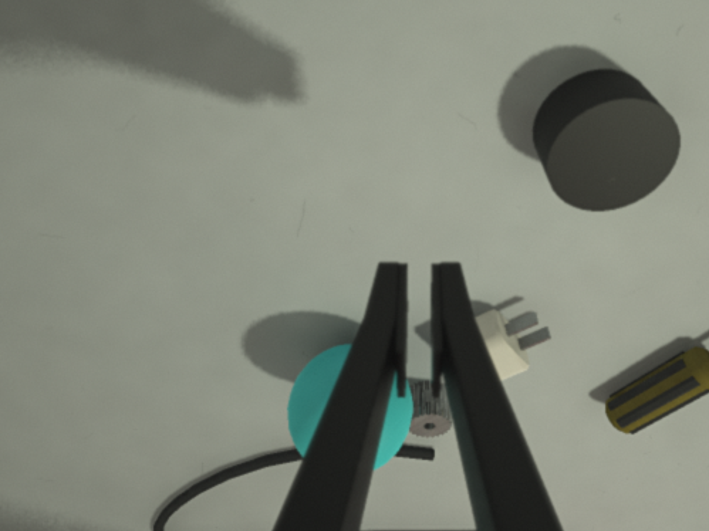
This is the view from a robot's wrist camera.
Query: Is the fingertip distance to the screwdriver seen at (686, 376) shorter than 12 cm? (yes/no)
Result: no
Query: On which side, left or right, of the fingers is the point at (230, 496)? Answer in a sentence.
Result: Aligning the TCP with the point at (230, 496) requires a shift to the left.
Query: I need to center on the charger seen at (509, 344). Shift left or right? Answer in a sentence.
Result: To bring the tool in line with the charger seen at (509, 344), nudge it right.
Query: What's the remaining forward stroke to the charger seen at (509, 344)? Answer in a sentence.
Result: The fingertips would draw even with the charger seen at (509, 344) after a forward move of 6 cm.
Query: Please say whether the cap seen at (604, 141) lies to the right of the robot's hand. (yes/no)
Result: yes
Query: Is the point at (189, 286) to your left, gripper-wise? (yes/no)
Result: yes
